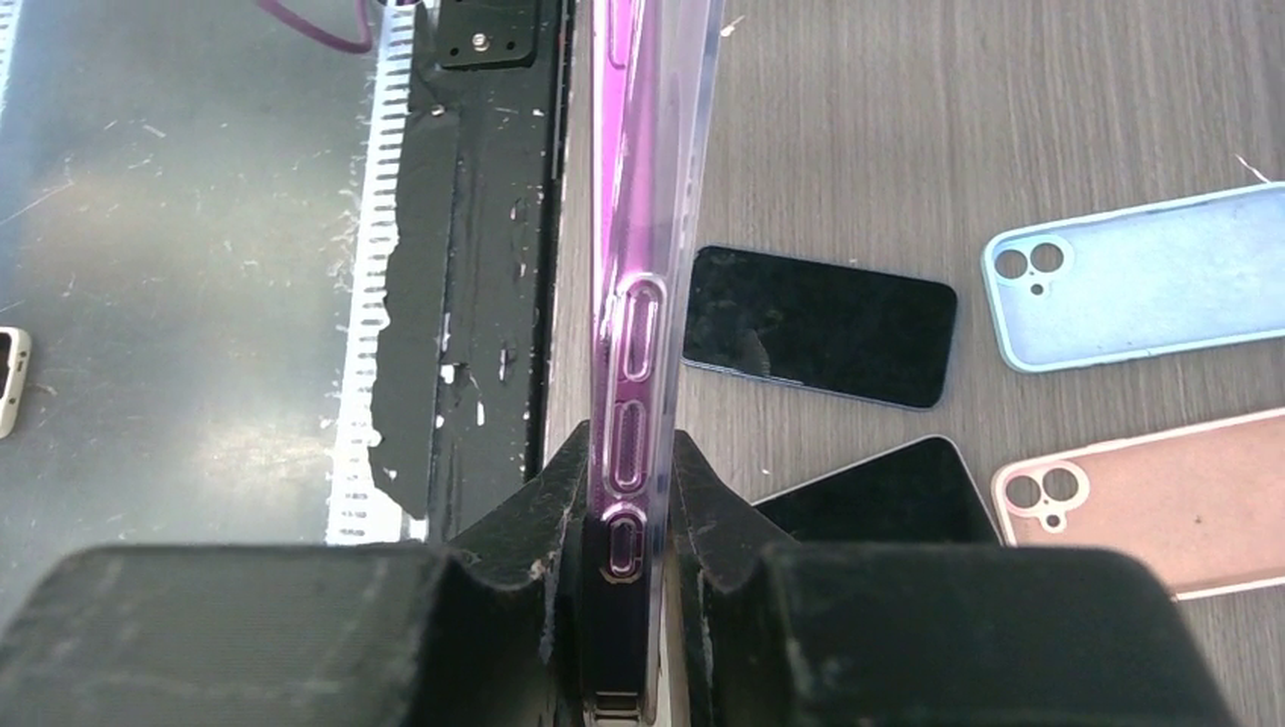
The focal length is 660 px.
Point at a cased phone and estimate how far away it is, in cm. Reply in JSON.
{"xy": [15, 341], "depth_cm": 46.3}
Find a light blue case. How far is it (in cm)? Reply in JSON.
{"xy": [1166, 280], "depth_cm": 33.0}
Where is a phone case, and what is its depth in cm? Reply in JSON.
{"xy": [1170, 496], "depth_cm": 31.4}
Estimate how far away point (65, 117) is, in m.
0.50
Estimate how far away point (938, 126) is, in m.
0.37
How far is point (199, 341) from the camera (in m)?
0.45
